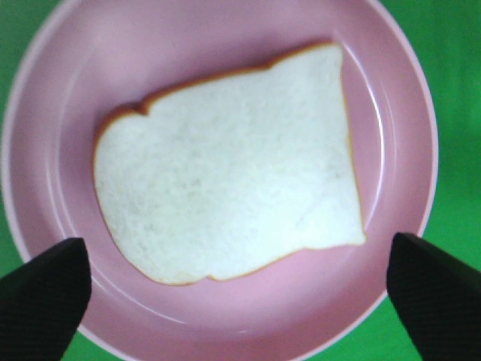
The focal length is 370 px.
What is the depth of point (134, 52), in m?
0.178
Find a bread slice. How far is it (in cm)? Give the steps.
Location: (228, 180)
Edges: (101, 206), (349, 141)
Apparent span = sqrt((349 - 101)**2 + (206 - 141)**2) = 256 px
Physical span ~ 13.0 cm
Distance from the camera = focal length * physical span / apparent span = 370 * 13.0 / 256 = 18.8 cm
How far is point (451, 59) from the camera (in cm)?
22.3
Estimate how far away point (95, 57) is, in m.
0.170
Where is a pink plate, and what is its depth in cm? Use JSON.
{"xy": [99, 56], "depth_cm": 17.1}
